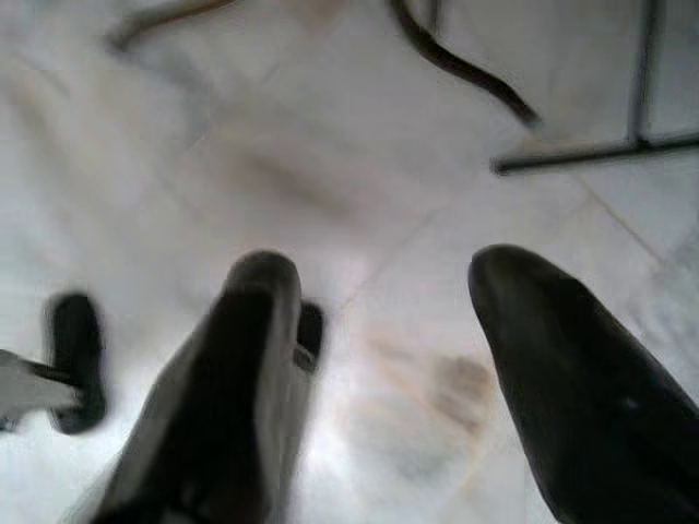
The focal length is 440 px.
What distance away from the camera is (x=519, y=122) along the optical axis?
0.676 m

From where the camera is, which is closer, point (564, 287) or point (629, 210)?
point (564, 287)

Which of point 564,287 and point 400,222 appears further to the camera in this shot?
point 400,222

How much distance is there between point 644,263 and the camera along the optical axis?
67.0 centimetres

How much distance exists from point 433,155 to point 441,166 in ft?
0.068

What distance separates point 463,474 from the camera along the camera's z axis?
63.9cm

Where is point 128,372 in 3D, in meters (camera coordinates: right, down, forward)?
(-0.320, 0.172, 0.629)

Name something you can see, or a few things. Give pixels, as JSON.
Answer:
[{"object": "pale floor", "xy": [360, 164]}]

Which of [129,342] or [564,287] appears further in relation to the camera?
[129,342]

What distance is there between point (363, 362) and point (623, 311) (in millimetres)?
399

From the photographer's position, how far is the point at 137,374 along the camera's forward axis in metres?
0.630

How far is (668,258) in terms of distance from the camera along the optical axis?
0.672 meters

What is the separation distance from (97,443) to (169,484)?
70.2cm

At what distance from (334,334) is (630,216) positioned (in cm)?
48.1

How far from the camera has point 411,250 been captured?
0.651 metres

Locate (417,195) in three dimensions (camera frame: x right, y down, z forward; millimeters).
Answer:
(97, -84, 655)

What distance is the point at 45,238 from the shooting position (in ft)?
2.077

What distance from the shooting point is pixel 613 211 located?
67.2cm
